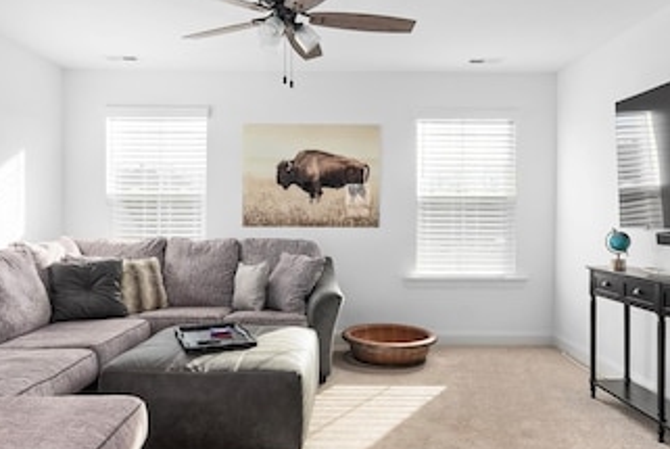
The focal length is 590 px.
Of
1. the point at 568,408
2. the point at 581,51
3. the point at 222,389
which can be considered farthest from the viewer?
the point at 581,51

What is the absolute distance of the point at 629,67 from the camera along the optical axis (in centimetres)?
409

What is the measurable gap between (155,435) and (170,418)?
0.36 ft

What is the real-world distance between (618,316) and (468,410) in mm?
1508

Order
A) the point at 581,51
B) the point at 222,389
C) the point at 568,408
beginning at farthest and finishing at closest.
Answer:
the point at 581,51 → the point at 568,408 → the point at 222,389

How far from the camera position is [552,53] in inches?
186

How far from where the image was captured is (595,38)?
433cm

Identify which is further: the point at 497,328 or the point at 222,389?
the point at 497,328

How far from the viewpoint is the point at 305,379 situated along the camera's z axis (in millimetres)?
2945

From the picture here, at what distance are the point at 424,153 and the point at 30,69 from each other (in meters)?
3.39

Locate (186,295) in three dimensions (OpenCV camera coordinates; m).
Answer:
(-1.19, 0.57, 4.72)

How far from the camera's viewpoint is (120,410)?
2.05 meters

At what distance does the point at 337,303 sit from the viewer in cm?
426

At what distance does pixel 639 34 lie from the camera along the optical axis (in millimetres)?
3953

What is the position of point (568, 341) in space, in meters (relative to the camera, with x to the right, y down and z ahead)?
(1.99, 1.00, 5.09)

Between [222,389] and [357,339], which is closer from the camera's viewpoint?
[222,389]

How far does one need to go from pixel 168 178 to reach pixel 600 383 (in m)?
3.85

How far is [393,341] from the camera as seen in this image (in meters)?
5.11

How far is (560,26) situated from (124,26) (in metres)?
2.98

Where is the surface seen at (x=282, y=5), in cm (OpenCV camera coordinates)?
(-25, -107, 285)

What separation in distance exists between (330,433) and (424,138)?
2995 mm

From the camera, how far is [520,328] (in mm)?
5402
